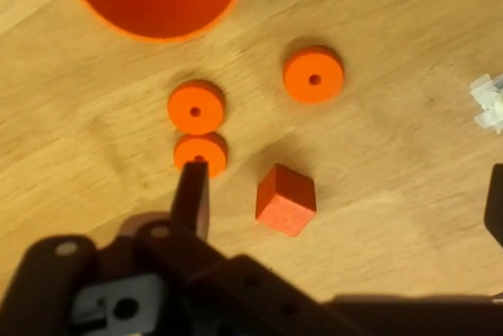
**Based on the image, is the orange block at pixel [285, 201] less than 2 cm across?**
No.

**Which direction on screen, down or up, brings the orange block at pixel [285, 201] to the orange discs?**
Up.

